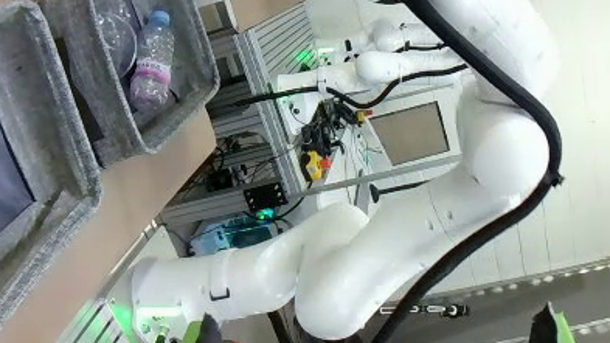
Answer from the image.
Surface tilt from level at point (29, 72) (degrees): 87
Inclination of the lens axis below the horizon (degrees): 15
